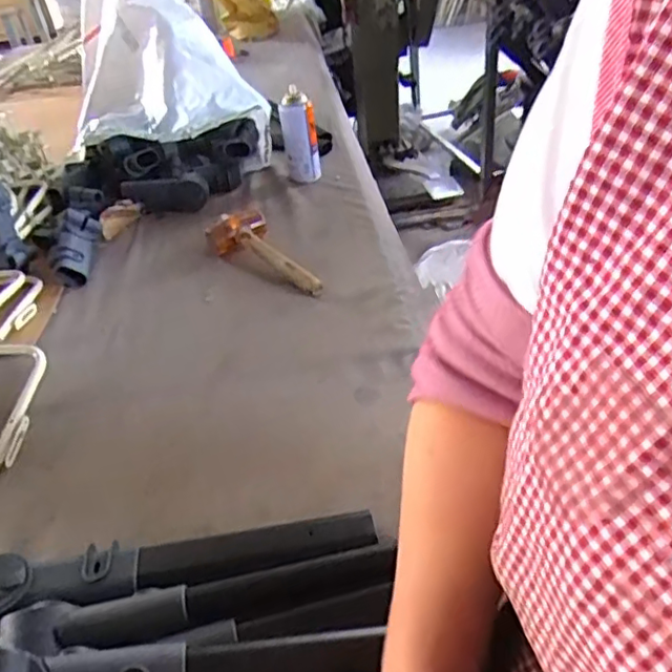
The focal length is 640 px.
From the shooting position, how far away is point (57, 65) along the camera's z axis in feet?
7.480

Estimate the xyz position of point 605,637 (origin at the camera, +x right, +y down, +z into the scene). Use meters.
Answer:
(0.092, 0.103, 0.218)

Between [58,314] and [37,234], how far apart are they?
0.926ft

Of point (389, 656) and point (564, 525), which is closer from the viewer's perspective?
point (564, 525)

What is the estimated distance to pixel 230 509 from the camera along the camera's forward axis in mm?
684

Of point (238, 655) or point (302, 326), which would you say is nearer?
point (238, 655)

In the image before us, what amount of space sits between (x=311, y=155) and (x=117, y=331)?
60.3 centimetres

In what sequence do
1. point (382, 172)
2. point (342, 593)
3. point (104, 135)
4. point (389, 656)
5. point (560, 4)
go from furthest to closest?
1. point (382, 172)
2. point (560, 4)
3. point (104, 135)
4. point (342, 593)
5. point (389, 656)

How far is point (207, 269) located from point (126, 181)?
13.16 inches

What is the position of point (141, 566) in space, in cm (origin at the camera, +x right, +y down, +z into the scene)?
(-18.4, 21.8, 60.3)

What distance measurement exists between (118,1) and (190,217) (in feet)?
2.446

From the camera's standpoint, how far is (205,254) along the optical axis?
1.126 metres

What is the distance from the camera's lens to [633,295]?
21.8cm

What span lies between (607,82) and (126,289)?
36.39 inches

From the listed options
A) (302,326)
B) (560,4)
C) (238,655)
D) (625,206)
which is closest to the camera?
(625,206)

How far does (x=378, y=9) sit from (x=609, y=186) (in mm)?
2719

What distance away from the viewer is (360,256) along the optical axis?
1.068m

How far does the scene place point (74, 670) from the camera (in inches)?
19.09

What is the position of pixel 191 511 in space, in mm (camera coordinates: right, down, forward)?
(-154, 188, 680)

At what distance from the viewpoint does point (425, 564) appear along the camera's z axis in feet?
1.187

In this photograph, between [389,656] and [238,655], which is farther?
[238,655]

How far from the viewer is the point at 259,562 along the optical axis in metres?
0.596

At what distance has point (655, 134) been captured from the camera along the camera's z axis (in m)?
0.210
